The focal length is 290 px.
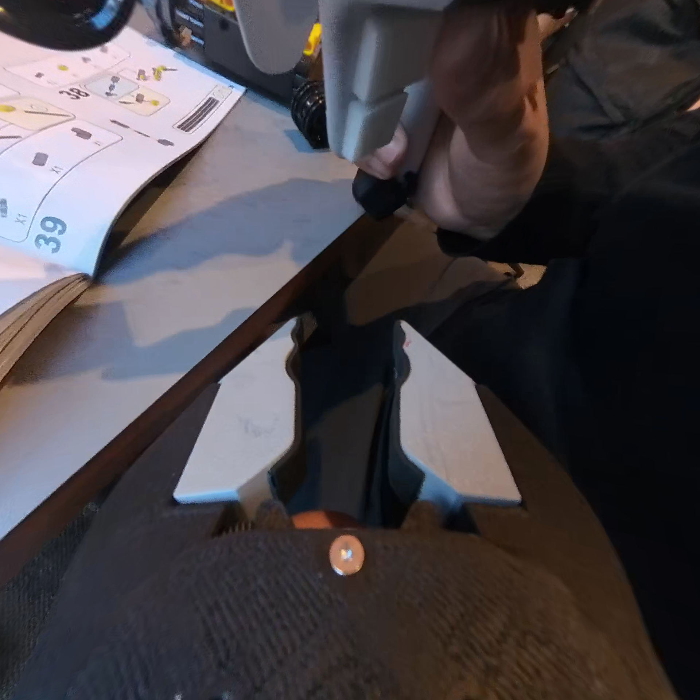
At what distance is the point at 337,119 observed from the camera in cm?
8.4

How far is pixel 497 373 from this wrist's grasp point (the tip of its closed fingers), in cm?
10.9

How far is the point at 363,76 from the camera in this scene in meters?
0.073

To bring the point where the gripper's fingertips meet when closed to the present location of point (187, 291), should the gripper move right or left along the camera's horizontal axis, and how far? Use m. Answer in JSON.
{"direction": "left", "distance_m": 0.067}

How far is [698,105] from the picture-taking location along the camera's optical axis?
801mm

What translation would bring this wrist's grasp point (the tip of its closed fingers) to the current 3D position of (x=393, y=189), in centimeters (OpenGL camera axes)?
(2.4, 7.4, -1.1)

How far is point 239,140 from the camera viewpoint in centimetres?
17.7

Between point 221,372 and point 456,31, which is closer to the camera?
point 456,31

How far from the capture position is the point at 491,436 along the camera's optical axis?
0.248 ft

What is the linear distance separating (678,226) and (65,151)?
26.2 centimetres

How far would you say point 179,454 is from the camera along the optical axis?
71 millimetres

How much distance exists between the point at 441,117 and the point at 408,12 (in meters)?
0.093

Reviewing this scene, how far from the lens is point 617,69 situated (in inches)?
29.58

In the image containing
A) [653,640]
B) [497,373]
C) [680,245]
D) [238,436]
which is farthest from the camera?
[497,373]

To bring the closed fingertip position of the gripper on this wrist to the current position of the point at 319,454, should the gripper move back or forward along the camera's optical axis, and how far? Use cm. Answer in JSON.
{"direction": "forward", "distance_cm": 6.4}

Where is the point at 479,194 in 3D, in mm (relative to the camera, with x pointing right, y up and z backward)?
(69, 83, -156)

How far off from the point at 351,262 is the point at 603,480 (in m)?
0.288

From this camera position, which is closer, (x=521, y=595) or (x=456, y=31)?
(x=521, y=595)

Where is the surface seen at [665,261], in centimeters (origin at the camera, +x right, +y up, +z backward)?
(14.3, 4.0, -13.3)

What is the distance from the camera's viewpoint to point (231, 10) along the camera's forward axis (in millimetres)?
176

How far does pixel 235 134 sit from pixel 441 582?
22.9 centimetres

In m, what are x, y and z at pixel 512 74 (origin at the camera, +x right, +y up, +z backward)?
(0.053, 0.090, -0.096)

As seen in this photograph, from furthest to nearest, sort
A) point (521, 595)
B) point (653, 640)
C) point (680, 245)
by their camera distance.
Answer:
point (680, 245), point (653, 640), point (521, 595)

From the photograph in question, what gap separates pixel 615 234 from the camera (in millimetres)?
165

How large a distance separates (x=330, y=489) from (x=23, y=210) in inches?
8.13

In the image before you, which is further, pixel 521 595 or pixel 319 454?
pixel 319 454

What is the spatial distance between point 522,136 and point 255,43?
0.358 feet
